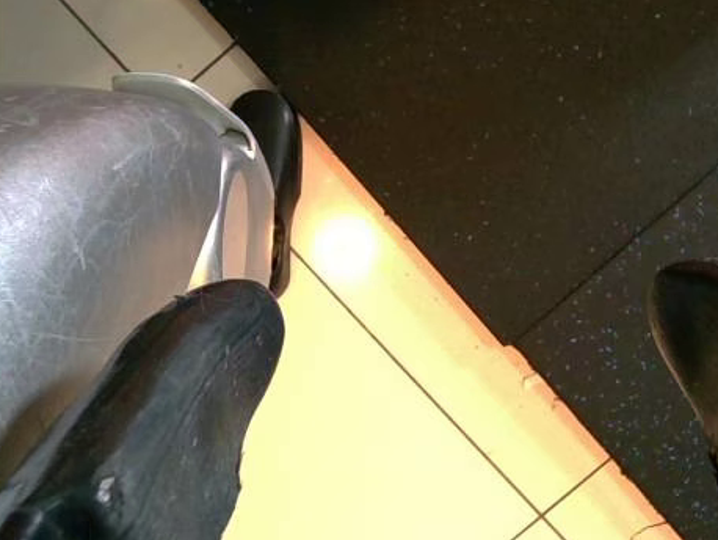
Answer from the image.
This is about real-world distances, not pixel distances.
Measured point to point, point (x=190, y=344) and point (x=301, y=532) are 67.5cm apart.
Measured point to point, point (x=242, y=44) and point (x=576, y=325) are 40.7cm apart.
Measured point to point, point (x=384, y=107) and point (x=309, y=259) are 16.9cm apart.
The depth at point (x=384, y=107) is 56.2cm.
